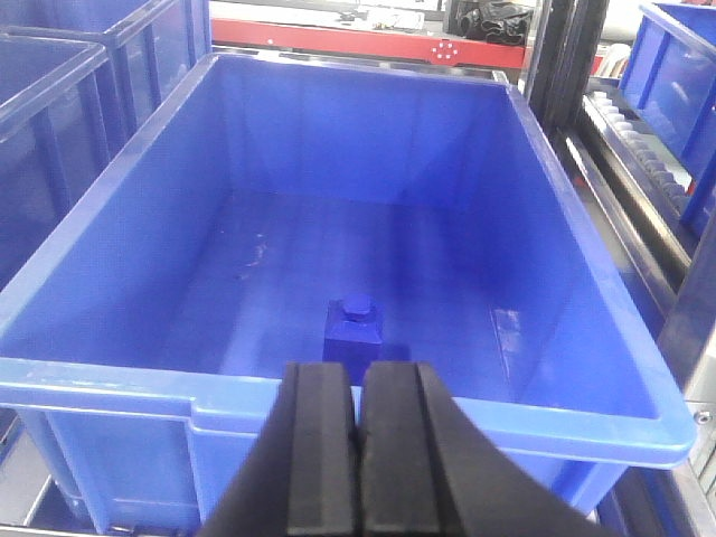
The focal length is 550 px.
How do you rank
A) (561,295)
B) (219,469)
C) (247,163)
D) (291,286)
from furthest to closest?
(247,163) → (291,286) → (561,295) → (219,469)

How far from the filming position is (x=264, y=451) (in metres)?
0.084

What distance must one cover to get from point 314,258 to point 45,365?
361 millimetres

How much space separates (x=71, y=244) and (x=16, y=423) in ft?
0.536

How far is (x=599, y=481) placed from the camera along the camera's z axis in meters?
0.289

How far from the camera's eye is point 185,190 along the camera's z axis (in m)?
0.529

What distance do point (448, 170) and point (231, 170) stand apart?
0.268 m

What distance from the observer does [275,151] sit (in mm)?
679

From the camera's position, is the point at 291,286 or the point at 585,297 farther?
the point at 291,286

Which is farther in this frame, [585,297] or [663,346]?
[663,346]

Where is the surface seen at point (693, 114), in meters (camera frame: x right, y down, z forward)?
(0.495, -0.201, 0.830)

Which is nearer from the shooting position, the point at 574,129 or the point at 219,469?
the point at 219,469

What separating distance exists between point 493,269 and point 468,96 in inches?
8.07

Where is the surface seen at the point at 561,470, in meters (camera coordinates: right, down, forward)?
(0.106, 0.116, 0.293)

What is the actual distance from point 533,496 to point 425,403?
0.086ft

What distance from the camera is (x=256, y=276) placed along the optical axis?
1.887 ft

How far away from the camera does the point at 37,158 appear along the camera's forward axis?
1.707ft

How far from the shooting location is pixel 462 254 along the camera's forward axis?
0.633 meters

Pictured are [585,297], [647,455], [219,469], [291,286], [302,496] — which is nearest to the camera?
[302,496]

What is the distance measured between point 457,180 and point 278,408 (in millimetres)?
617

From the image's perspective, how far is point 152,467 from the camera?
311 millimetres

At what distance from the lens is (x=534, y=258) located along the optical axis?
0.462m

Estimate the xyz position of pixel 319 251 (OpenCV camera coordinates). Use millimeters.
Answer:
(-44, 1, 621)
